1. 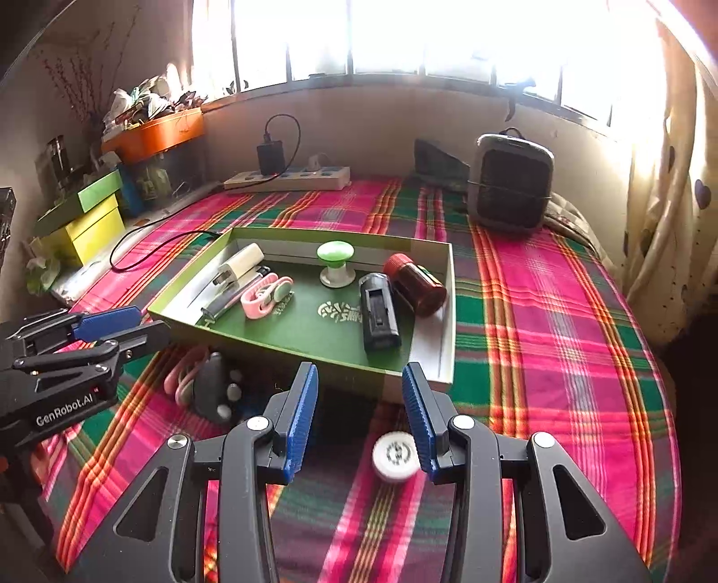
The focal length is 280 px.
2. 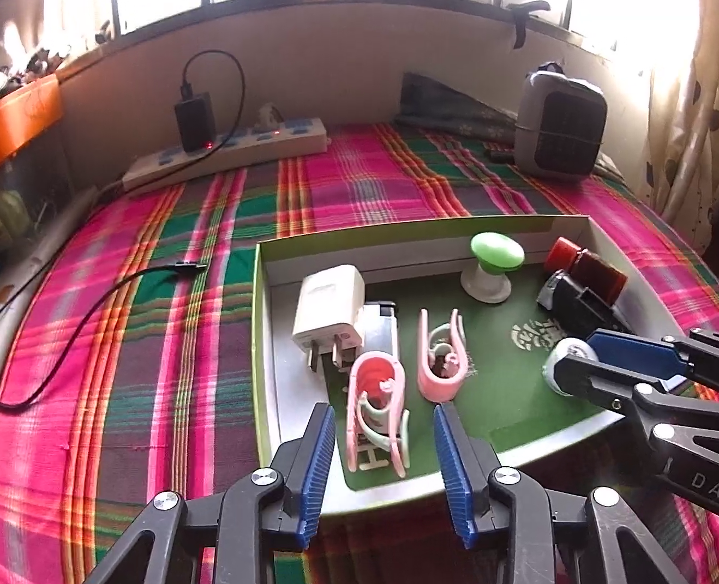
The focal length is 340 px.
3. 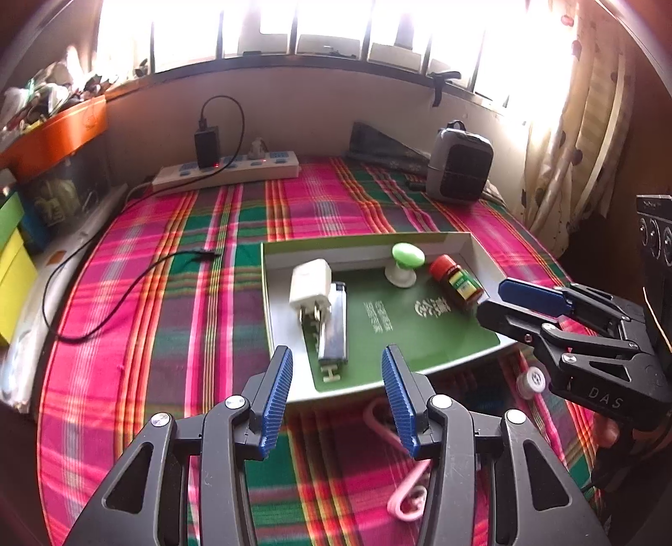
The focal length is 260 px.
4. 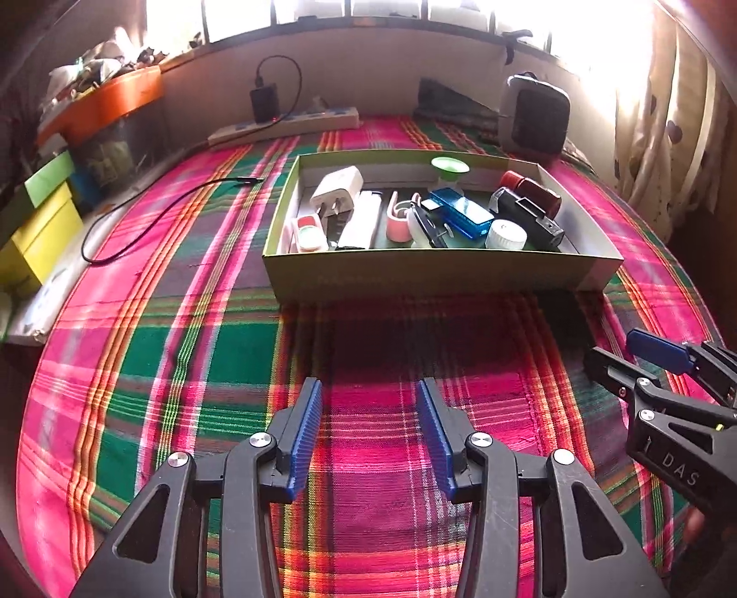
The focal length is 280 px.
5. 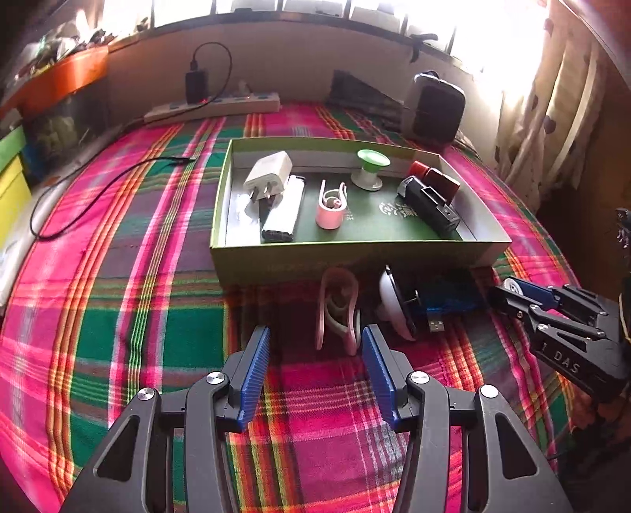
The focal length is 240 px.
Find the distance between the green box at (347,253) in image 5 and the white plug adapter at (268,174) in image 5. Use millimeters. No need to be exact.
Roughly 94 mm.
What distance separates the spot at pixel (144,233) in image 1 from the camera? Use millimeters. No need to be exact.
Roughly 405 mm.
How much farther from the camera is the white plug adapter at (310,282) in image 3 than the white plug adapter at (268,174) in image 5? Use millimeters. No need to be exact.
35 mm.
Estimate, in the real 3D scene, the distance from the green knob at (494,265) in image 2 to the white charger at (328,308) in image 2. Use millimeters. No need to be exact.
Roughly 95 mm.
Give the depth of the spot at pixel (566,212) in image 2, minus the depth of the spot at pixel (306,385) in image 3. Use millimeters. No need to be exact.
115 mm.
